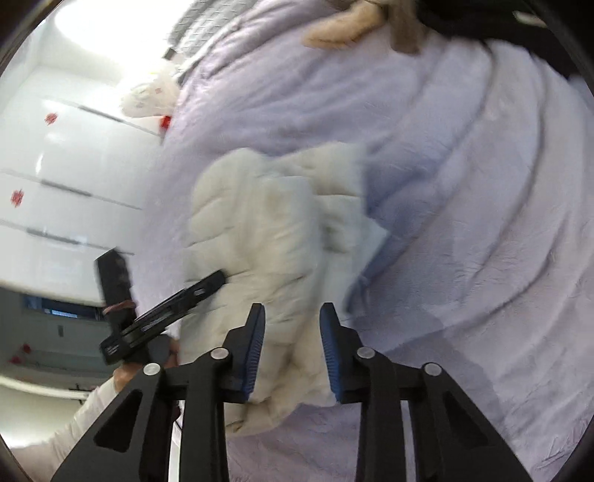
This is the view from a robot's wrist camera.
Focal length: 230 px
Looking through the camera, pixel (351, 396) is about 6cm away.
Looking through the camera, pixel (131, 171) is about 148cm away.
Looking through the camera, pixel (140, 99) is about 122cm away.
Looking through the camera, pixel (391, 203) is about 19cm away.
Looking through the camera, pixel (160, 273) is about 60cm away.
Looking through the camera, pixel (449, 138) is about 15cm away.
